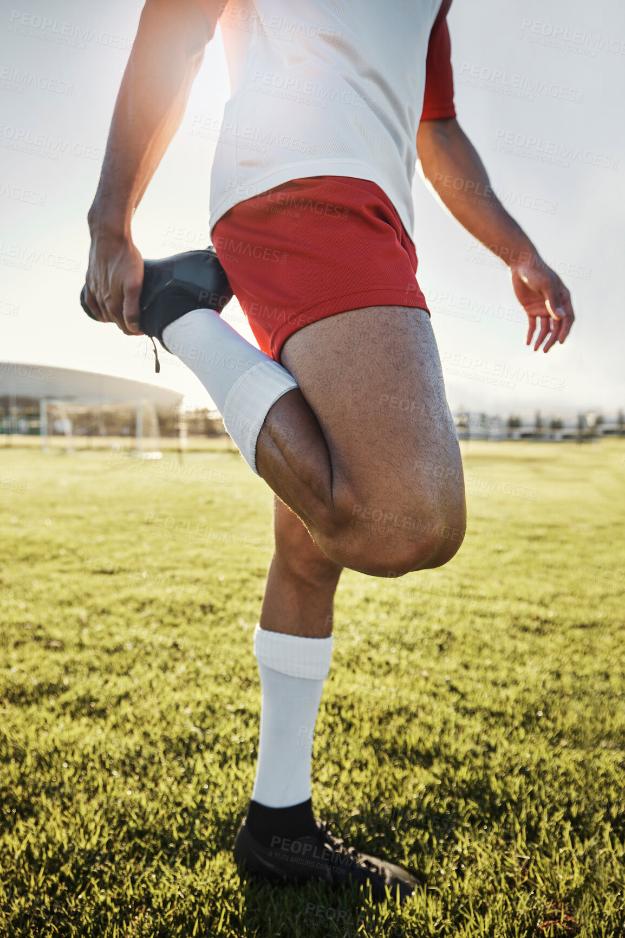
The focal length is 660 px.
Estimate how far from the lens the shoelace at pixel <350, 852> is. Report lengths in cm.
94.4

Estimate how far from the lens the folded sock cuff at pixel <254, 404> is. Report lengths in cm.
75.1

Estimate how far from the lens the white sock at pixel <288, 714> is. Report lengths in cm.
93.1

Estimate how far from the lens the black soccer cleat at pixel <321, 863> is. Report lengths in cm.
91.6

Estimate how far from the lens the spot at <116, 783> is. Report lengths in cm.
109.8

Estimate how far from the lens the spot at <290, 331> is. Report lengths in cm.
76.4

